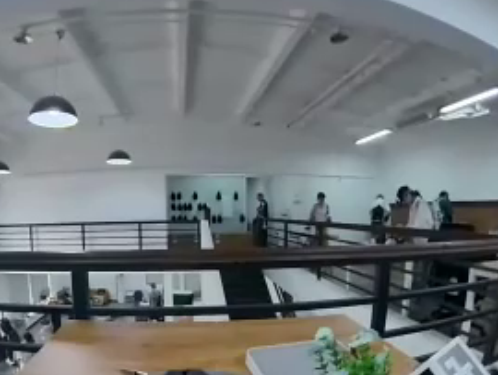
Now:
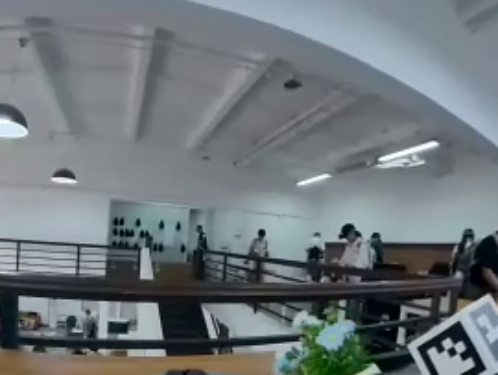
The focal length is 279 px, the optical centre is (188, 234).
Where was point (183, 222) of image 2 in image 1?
[241, 192]
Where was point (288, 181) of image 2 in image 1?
[346, 141]
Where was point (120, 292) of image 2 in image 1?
[182, 264]
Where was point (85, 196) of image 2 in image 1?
[141, 175]
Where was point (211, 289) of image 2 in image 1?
[270, 255]
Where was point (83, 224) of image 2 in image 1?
[142, 202]
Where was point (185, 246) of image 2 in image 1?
[244, 216]
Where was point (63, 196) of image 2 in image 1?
[120, 177]
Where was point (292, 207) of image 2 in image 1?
[353, 168]
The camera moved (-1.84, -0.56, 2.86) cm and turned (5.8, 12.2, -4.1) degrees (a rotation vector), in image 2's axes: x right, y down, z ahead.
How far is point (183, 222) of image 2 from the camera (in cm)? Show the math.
Same point in image 1: (241, 192)
Lens distortion: small
With the camera's turn undone = (241, 192) rotated by (-5.8, -12.2, 4.1) degrees = (183, 223)
Shift in y = 223 - 222 = 1 px, too small to triangulate
Depth by eye ≈ 739.8 cm
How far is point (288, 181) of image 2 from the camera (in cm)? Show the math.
Same point in image 1: (346, 141)
Lens distortion: too large to triangulate
Depth by eye ≈ 735.0 cm
